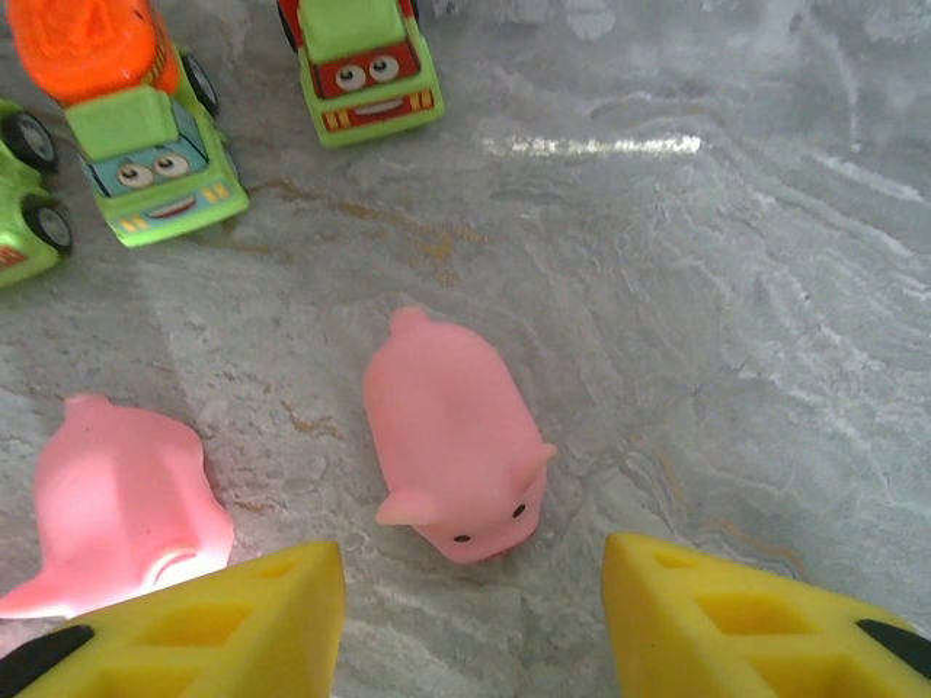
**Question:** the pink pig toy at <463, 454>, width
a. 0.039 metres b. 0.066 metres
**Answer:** a

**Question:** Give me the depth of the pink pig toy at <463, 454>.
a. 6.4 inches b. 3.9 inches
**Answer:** b

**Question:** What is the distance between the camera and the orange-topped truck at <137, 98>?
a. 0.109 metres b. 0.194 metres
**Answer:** a

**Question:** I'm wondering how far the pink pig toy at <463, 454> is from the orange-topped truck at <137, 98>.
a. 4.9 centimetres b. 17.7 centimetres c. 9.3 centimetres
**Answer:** c

